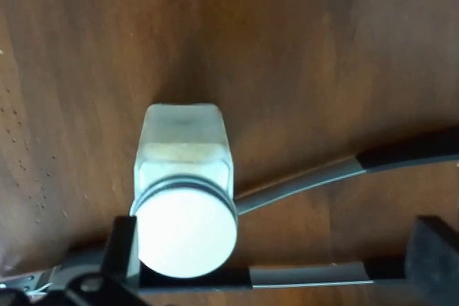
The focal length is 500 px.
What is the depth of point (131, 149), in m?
0.296
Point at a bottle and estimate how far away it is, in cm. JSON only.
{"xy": [182, 205], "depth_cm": 19.3}
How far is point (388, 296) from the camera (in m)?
0.346
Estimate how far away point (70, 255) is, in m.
0.329
